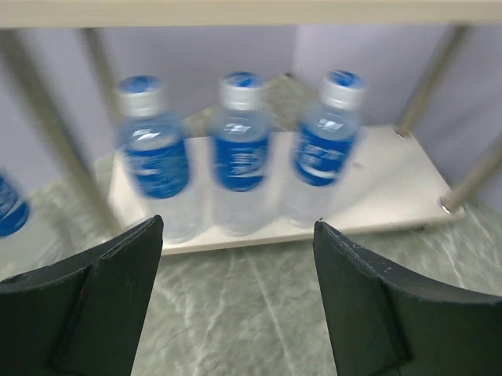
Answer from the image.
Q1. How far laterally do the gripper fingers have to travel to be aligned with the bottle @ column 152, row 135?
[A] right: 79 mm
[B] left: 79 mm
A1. [B] left: 79 mm

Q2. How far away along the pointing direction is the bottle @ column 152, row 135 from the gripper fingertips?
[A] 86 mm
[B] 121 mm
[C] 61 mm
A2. [B] 121 mm

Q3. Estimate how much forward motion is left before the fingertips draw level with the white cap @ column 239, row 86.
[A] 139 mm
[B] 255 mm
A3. [A] 139 mm

